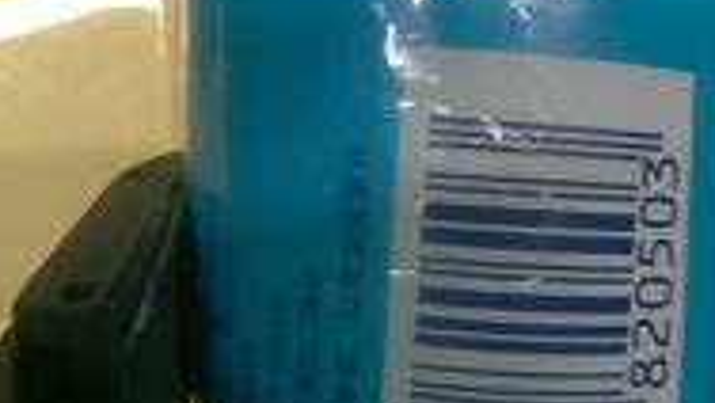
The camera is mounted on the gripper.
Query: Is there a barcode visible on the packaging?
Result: Yes, there is.
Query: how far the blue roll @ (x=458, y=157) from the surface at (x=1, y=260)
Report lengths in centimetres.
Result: 27.5 centimetres.
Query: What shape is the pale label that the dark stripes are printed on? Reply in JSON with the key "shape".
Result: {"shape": "rectangular"}
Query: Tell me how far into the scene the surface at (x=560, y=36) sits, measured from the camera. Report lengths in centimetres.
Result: 6.8 centimetres.
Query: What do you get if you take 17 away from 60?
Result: Taking 17 away from 60 leaves 43.
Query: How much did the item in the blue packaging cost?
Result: The photo doesn't show a price, so I can't tell what it cost.
